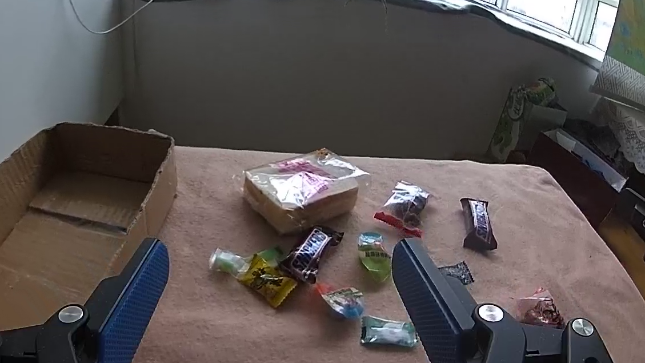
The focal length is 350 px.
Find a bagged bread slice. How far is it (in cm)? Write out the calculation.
Location: (298, 192)
Endpoints: (251, 206), (367, 173)
Size in pixels = √((367 − 251)² + (206 − 173)²) = 121 px
Physical size ≈ 12.3 cm
Distance from the camera = focal length × physical size ÷ size in pixels = 350 × 12.3 ÷ 121 = 35.6 cm
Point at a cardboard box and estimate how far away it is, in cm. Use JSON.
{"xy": [63, 211], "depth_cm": 31.0}
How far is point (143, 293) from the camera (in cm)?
9.2
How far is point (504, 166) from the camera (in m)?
0.496
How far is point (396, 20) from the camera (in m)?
0.790
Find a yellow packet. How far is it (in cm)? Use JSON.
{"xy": [263, 275], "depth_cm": 27.8}
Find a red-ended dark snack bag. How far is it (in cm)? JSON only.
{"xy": [403, 208], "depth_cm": 35.8}
